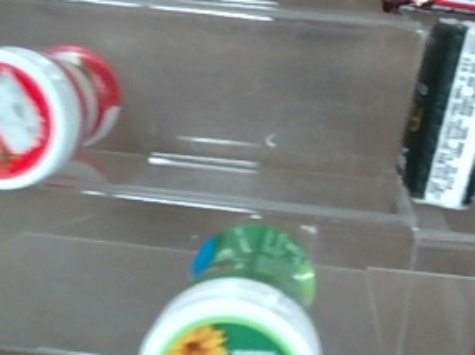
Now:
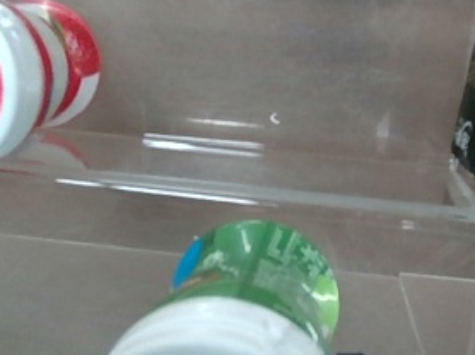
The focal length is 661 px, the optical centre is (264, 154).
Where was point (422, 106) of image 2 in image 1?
[385, 129]
